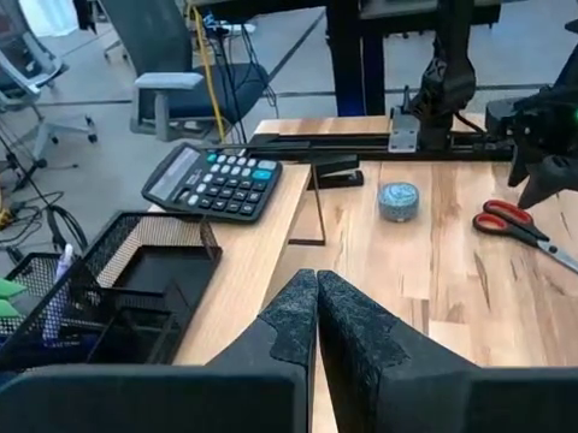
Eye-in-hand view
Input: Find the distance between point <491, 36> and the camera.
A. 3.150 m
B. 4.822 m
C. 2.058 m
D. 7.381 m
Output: A
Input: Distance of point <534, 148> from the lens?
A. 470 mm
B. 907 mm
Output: A
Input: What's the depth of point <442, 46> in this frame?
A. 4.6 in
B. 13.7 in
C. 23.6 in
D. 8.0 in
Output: C
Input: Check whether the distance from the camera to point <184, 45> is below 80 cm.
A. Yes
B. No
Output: B
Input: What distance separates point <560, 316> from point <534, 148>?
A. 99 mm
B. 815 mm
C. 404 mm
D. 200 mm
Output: D
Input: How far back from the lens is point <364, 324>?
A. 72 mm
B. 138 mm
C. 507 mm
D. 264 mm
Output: A
